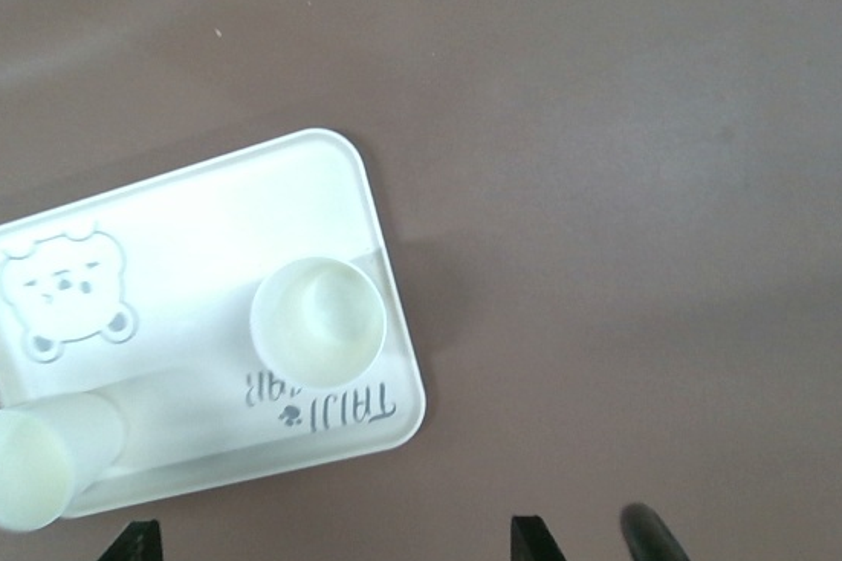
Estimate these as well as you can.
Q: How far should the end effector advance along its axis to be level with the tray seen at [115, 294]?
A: Still 27.1 centimetres.
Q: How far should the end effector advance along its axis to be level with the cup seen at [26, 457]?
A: Still 19.5 centimetres.
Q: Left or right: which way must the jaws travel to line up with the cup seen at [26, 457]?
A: I'm going with left.
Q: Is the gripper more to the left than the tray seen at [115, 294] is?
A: no
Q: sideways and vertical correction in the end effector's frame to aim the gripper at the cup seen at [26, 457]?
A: You'd move 20.2 centimetres left and 5.3 centimetres down.
